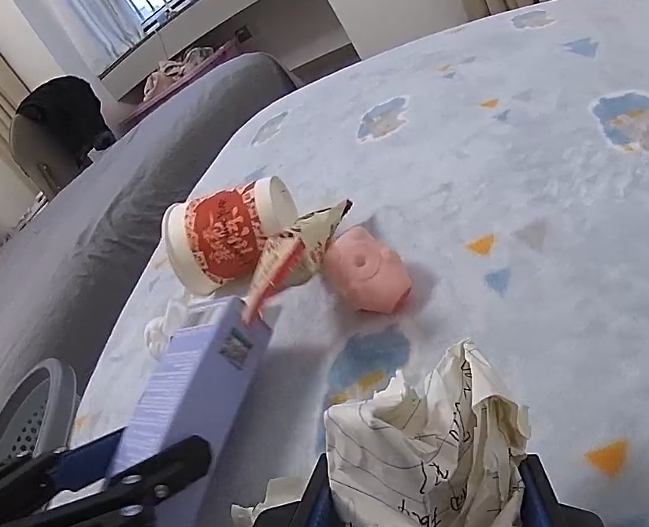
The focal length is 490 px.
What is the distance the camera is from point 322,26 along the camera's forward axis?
2.486m

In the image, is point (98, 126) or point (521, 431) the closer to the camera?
point (521, 431)

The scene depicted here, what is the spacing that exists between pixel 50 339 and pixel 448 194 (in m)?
0.589

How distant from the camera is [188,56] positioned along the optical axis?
237.0 centimetres

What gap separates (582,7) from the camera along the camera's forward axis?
0.456 metres

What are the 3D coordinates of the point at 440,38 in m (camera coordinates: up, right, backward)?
(0.292, 0.130, -0.561)

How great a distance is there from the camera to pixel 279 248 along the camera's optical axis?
22.2cm

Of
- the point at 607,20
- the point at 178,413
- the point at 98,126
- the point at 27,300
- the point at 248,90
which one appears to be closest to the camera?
the point at 178,413

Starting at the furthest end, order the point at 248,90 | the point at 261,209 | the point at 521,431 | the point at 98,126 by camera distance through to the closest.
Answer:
1. the point at 98,126
2. the point at 248,90
3. the point at 261,209
4. the point at 521,431

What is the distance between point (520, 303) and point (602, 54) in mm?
288

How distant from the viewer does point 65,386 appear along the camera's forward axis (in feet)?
1.302

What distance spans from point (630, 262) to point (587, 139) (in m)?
0.116

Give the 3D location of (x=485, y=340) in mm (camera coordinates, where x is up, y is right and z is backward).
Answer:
(-33, 70, -200)

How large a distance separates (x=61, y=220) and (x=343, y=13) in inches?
57.23

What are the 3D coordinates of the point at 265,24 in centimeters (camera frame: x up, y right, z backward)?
(138.0, -39.5, -255.1)

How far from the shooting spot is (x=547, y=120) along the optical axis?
11.93 inches

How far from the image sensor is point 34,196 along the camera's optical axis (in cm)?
277.5

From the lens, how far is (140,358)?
0.368 m

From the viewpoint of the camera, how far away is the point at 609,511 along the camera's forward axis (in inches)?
4.73

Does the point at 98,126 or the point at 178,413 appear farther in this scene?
the point at 98,126

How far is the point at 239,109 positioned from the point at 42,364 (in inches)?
30.21

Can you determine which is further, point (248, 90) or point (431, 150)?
point (248, 90)

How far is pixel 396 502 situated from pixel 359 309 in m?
0.168
